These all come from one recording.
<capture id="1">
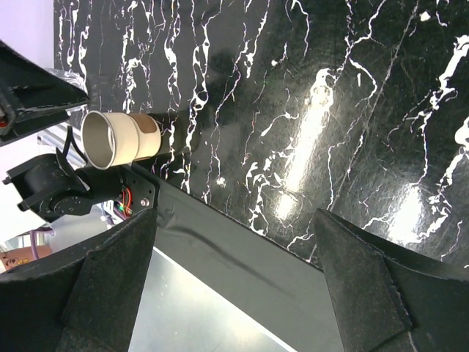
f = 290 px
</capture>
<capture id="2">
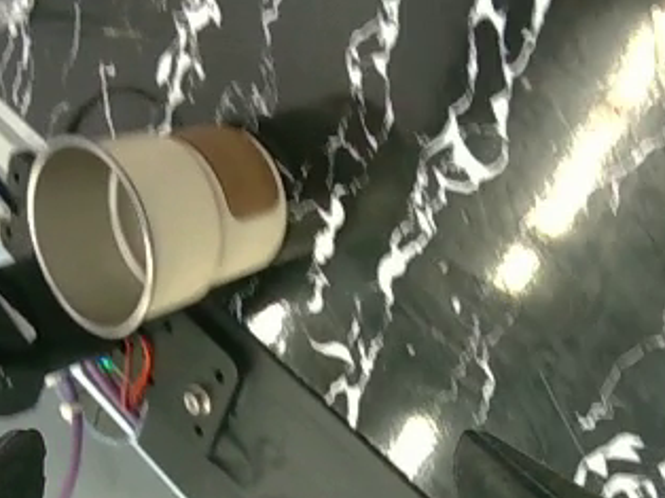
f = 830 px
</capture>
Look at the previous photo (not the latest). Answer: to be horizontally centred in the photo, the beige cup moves right.
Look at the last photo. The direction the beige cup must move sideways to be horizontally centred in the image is right.
